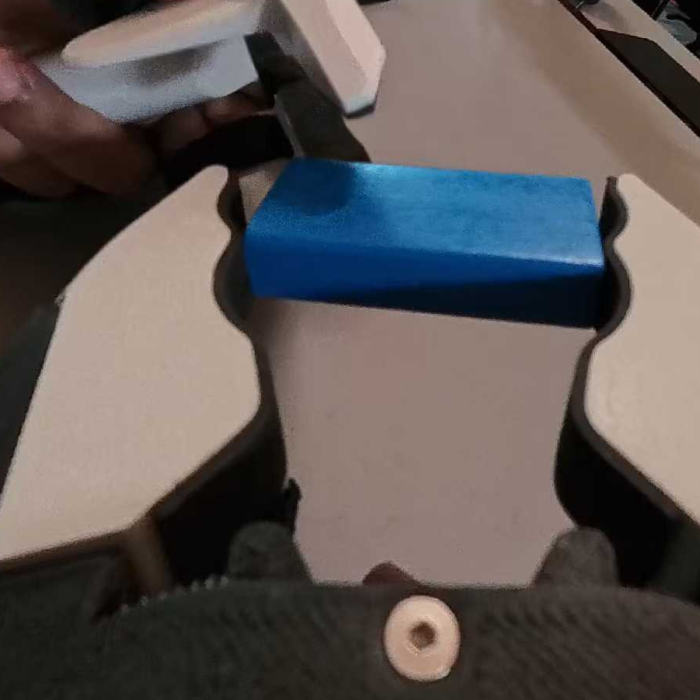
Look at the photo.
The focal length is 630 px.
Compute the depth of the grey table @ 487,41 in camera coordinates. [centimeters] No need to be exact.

43 cm.

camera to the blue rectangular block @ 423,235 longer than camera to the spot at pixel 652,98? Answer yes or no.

No.

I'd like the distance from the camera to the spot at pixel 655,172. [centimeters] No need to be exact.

40 cm.

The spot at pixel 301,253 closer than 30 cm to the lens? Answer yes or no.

Yes.

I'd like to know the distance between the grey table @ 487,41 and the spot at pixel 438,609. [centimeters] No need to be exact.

46 cm.

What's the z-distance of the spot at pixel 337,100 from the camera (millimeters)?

108 mm.

